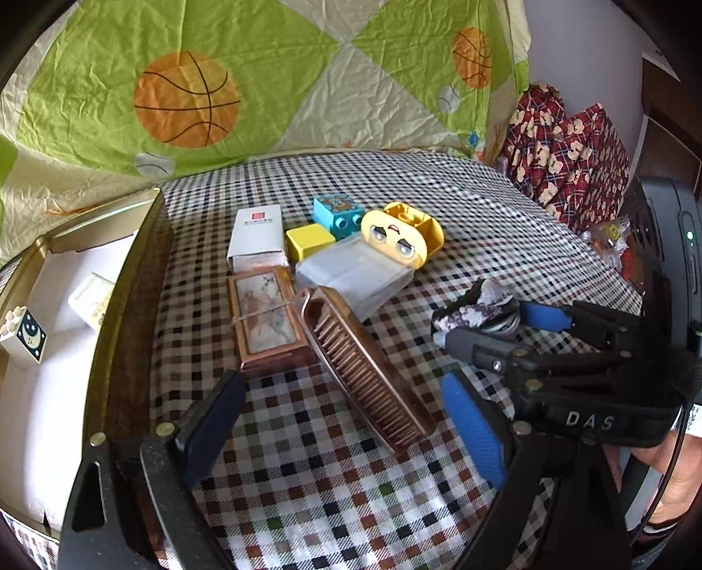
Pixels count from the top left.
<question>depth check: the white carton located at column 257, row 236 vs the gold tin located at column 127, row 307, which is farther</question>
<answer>white carton</answer>
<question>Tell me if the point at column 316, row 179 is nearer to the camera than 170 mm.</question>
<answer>No</answer>
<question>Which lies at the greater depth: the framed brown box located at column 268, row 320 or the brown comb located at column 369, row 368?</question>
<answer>framed brown box</answer>
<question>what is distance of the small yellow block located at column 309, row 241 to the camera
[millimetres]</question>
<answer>192</answer>
